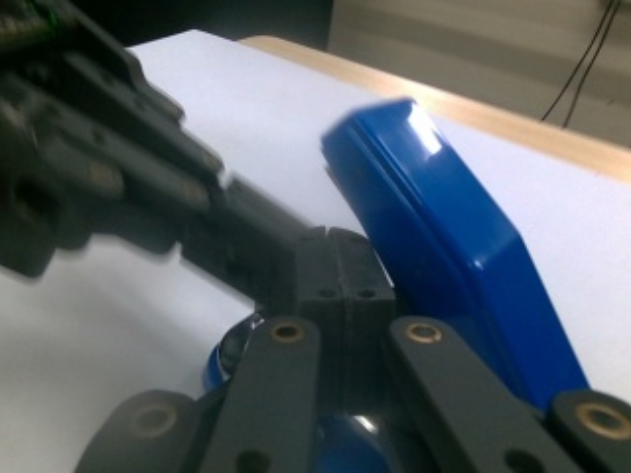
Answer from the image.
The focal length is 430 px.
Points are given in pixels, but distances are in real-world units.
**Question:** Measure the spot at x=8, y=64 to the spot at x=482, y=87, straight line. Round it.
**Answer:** 135 cm

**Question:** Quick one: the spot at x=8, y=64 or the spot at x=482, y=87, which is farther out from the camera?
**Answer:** the spot at x=482, y=87

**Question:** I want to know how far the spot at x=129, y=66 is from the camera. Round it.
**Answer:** 12 cm

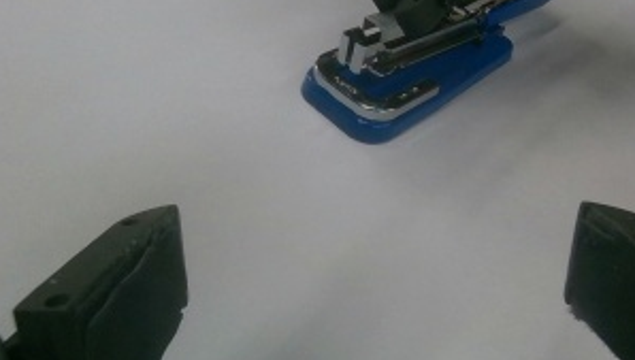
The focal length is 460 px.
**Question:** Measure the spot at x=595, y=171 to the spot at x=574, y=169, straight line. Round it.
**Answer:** 1 cm

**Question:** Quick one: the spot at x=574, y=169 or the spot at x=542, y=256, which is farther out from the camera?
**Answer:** the spot at x=574, y=169

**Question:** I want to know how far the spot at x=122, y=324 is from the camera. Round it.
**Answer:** 7 cm

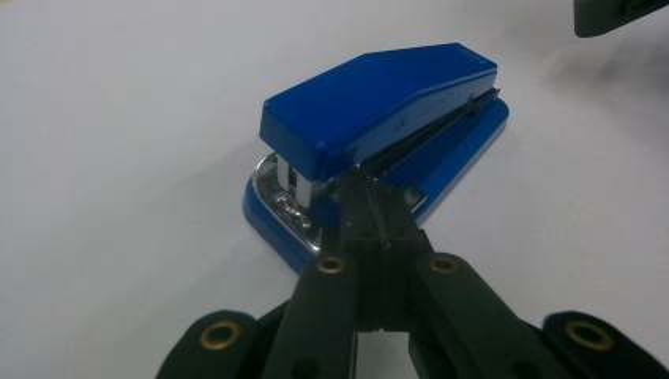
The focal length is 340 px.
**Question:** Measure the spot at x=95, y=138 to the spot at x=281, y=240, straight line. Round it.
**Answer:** 10 cm

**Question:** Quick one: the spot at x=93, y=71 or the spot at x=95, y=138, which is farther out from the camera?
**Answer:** the spot at x=93, y=71

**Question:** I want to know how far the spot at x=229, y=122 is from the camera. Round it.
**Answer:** 16 cm

